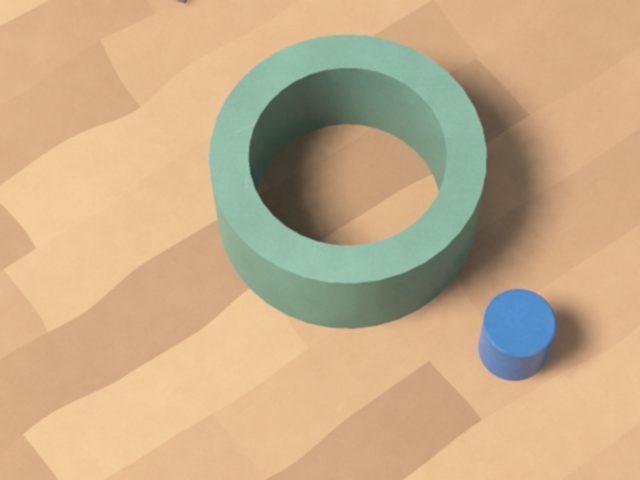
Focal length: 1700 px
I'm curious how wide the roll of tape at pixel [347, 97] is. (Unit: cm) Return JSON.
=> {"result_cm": 10.3}
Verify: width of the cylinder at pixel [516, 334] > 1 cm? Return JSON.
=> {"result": true}
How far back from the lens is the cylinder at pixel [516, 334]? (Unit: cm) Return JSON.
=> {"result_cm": 63.9}
